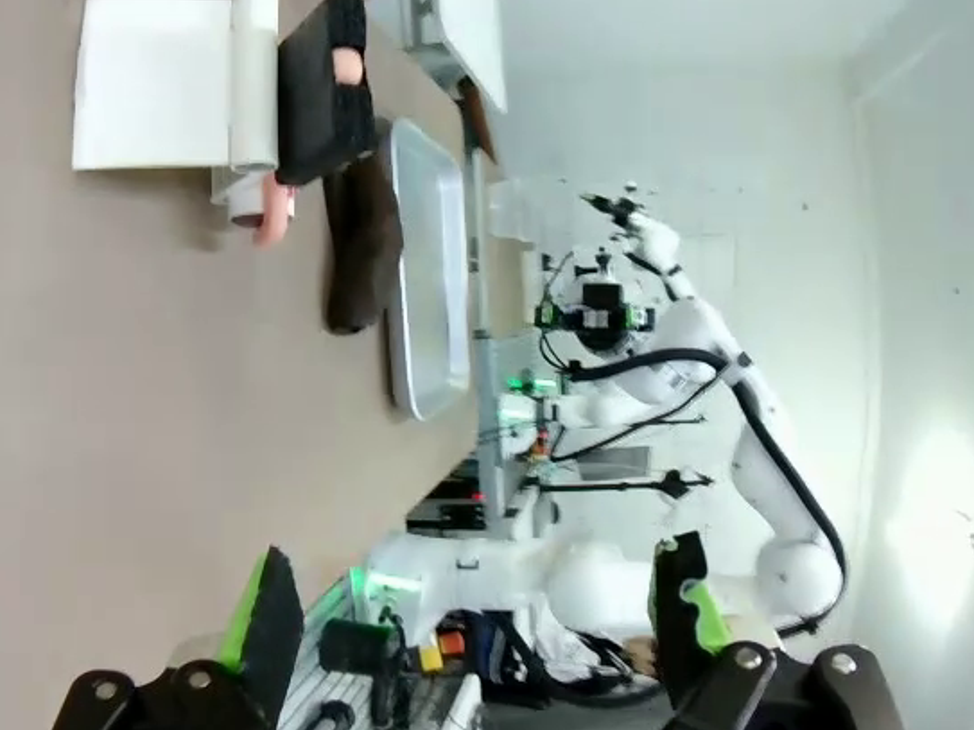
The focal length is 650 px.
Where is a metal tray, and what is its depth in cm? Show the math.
Location: (431, 309)
Edge pixels: (421, 130), (433, 417)
Size in pixels = √((433 - 421)² + (417 - 130)²) = 287 px
Actual size ≈ 35.4 cm
Distance from the camera = focal length · actual size / size in pixels = 650 · 35.4 / 287 = 80.2 cm
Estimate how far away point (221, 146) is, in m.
0.328
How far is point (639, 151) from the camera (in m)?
3.378
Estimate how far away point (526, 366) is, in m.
2.539
